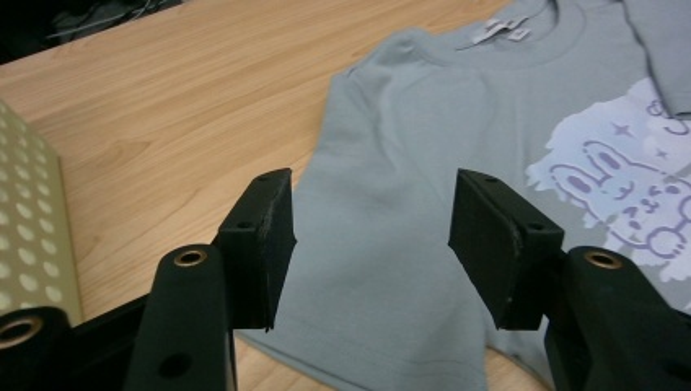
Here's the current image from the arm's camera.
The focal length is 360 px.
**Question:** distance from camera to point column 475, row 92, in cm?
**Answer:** 25.3cm

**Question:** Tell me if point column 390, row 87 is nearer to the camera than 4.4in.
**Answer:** Nope

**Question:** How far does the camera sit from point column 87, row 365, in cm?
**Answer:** 6.2cm

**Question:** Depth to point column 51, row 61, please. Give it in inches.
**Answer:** 12.7in

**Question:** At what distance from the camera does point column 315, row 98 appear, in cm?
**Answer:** 26.9cm

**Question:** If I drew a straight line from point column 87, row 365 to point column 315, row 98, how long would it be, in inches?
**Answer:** 9.2in

